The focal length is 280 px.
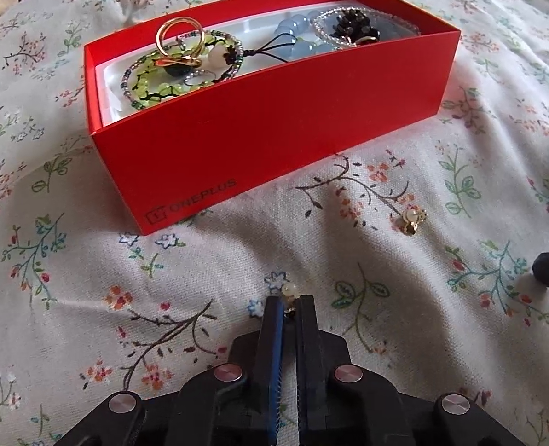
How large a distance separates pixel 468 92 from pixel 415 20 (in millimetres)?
59

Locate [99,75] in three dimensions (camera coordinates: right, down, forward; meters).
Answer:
(-0.091, -0.074, 0.145)

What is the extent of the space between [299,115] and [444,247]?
0.083m

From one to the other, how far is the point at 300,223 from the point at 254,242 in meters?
0.020

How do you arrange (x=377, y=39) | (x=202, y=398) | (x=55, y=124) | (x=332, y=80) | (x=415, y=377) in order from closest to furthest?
1. (x=202, y=398)
2. (x=415, y=377)
3. (x=332, y=80)
4. (x=377, y=39)
5. (x=55, y=124)

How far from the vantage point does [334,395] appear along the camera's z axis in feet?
0.239

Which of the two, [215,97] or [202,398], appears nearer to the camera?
[202,398]

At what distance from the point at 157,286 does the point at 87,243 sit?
0.135 ft

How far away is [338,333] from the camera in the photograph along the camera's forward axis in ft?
0.383

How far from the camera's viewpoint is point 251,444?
0.064 m

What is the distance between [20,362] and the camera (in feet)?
0.345

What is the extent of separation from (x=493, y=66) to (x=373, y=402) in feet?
0.842

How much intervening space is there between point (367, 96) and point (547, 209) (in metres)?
0.115

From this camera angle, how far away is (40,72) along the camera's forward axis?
23.2 centimetres

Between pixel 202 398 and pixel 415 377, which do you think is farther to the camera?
pixel 415 377

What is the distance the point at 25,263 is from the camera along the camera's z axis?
13.1cm

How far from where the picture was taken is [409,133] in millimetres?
168

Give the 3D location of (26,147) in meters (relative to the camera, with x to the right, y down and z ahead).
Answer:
(-0.166, -0.048, 0.176)

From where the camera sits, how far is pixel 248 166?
0.458ft

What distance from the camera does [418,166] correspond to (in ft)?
0.508

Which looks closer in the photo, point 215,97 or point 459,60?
point 215,97

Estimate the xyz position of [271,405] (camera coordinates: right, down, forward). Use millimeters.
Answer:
(-1, 42, 70)

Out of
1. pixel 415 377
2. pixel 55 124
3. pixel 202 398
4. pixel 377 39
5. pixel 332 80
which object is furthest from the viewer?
pixel 55 124
